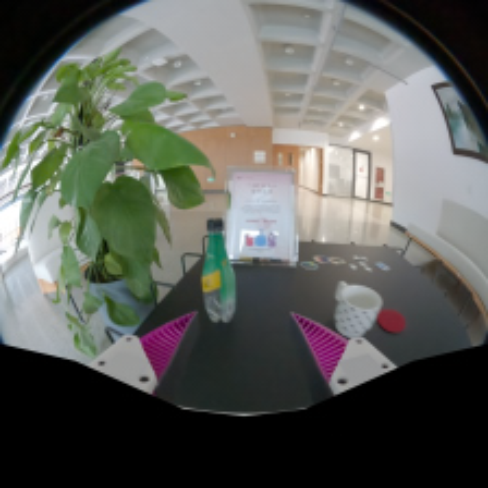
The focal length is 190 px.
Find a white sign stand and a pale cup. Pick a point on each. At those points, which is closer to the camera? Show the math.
White sign stand: at (262, 214), depth: about 62.7 cm
Pale cup: at (358, 310), depth: about 27.9 cm
Compare the depths: 27.9 < 62.7
Answer: pale cup
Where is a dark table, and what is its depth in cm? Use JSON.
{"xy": [262, 360], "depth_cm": 27.7}
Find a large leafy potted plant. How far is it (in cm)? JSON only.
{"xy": [99, 186], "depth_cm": 23.1}
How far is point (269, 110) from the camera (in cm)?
455.5
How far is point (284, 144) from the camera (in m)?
6.866
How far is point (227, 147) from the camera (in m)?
6.881
